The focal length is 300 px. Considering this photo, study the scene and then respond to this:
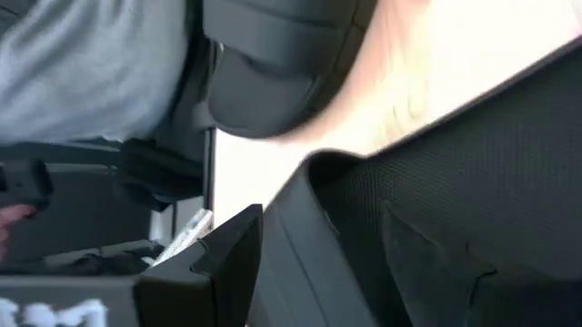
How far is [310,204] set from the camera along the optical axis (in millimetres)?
127

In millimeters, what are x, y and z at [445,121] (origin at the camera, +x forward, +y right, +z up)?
(133, 69, 20)

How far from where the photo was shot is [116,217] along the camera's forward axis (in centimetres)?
129.7

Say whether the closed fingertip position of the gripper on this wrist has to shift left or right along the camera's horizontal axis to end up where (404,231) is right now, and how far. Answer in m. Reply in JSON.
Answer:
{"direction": "right", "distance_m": 0.022}

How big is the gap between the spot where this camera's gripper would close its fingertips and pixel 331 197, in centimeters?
4.0

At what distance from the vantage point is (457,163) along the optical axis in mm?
122

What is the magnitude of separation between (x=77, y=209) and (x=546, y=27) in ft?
4.91

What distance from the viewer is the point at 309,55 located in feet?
0.55

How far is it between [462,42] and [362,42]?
0.05 metres

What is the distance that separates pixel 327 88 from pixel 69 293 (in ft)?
0.52

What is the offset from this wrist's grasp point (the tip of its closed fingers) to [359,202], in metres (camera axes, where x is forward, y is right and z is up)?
(0.035, 0.022, 0.000)

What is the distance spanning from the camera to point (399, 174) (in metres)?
0.14

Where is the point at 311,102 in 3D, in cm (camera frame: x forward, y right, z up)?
(17.7, 1.1, 3.7)

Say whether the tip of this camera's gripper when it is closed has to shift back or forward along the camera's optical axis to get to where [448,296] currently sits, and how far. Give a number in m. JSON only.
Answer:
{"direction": "back", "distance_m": 0.043}

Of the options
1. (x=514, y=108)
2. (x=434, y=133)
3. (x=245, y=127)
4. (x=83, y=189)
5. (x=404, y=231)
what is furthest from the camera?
(x=83, y=189)

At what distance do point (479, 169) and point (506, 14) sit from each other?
0.227 feet

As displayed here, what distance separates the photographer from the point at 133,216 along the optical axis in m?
1.34

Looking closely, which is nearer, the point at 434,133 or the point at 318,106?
the point at 434,133

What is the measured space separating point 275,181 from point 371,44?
115 millimetres

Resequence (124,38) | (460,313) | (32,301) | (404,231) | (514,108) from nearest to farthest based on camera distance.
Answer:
(32,301) < (460,313) < (404,231) < (514,108) < (124,38)

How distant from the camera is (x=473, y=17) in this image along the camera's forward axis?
0.439 feet

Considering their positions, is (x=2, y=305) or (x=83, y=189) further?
(x=83, y=189)

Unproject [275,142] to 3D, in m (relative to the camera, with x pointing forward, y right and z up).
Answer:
(0.224, -0.013, 0.017)

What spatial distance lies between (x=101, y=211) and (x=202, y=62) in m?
1.02

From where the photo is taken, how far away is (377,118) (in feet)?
0.55

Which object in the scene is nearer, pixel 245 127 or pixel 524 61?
pixel 524 61

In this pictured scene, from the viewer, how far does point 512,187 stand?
110 millimetres
